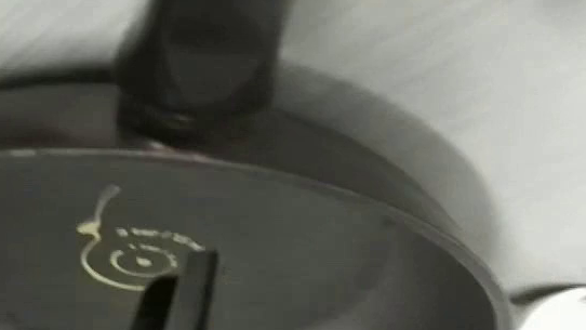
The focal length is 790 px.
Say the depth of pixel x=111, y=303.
Around 15.8 inches.

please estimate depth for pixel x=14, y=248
Around 14.0 inches.

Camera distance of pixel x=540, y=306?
Around 15.3 inches.

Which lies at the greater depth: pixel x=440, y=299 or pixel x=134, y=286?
Pixel x=134, y=286.

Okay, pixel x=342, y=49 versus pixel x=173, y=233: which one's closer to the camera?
Pixel x=342, y=49.

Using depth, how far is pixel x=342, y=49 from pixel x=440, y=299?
Around 4.9 inches.

